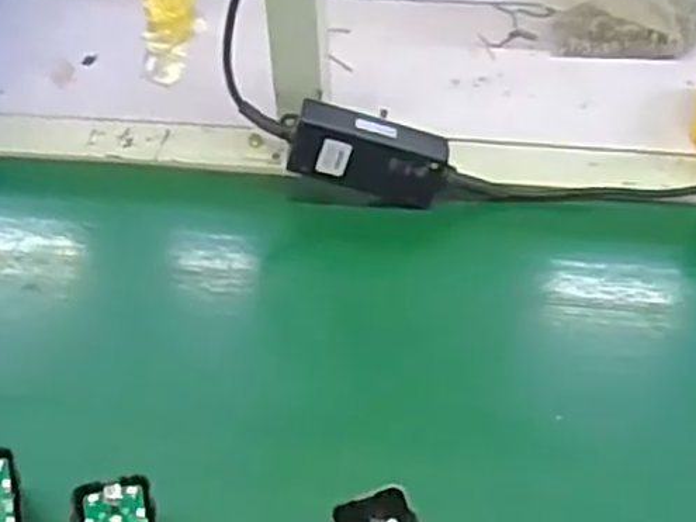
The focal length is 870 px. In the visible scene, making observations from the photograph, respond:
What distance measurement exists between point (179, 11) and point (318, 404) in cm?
40.6

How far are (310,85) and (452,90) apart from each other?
0.577ft

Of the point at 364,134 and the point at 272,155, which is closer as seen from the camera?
the point at 364,134

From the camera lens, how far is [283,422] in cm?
57.8

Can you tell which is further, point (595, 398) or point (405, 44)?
point (405, 44)

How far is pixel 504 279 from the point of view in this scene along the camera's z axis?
637 millimetres

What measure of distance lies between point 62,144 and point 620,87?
0.488 m

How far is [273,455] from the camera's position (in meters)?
0.564

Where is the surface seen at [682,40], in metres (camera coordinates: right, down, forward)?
(0.304, -0.199, 0.808)

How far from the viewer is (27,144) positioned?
738 millimetres

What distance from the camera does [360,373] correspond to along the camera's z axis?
0.601 meters

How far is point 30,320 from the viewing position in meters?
0.616

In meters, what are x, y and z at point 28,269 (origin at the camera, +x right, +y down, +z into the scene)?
(-0.236, 0.007, 0.645)

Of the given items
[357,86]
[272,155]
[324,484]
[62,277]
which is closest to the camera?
[324,484]

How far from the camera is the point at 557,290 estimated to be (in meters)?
0.622

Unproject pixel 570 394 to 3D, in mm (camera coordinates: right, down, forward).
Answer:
(150, 91, 584)

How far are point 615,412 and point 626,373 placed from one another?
0.091 feet

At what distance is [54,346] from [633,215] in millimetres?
434

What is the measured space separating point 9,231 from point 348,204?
0.857ft

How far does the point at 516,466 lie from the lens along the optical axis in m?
0.573

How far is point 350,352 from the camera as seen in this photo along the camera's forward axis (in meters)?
0.611

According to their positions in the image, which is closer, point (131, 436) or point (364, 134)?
point (131, 436)

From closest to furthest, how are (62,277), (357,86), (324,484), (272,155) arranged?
(324,484) → (62,277) → (272,155) → (357,86)
